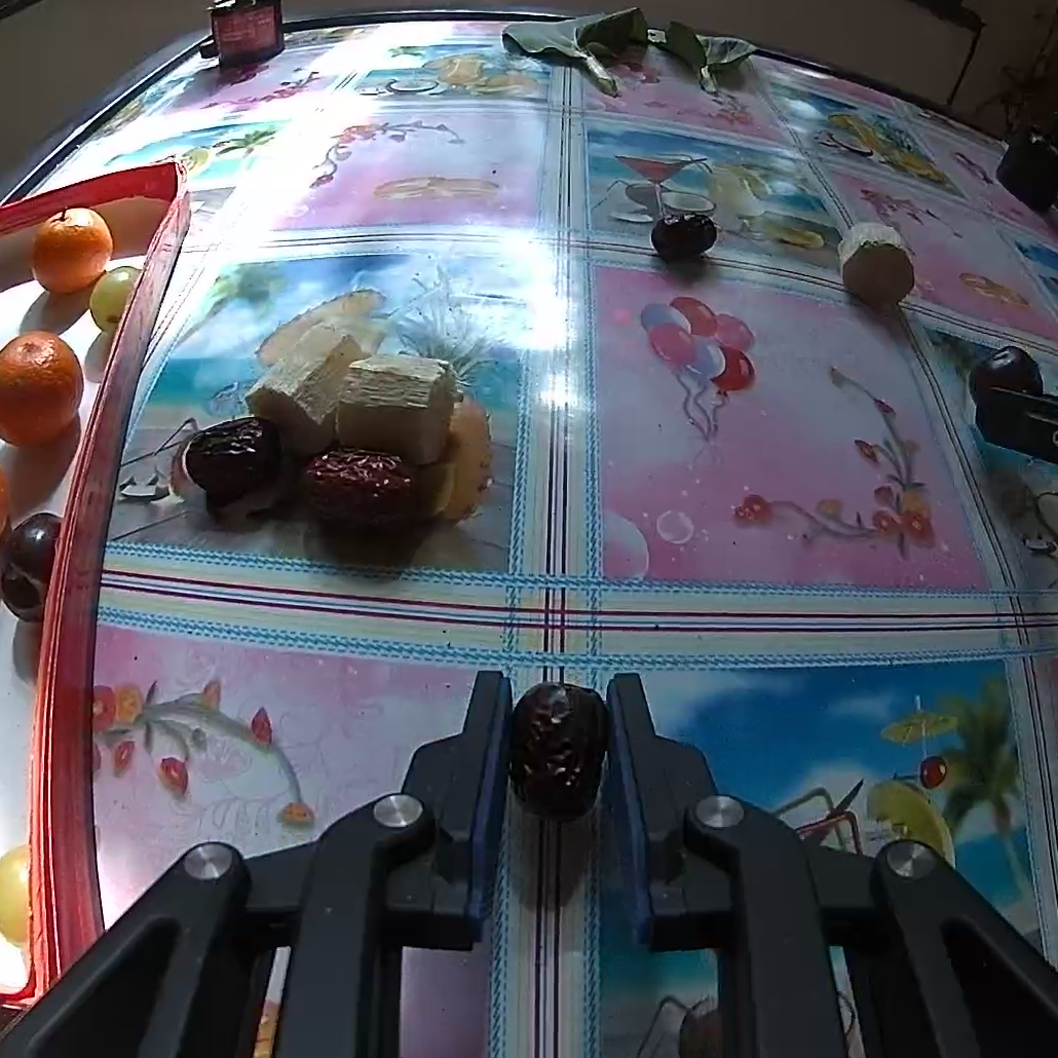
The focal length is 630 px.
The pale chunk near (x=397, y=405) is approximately 28 millimetres in width.
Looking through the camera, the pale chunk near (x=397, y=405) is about 147 millimetres away.
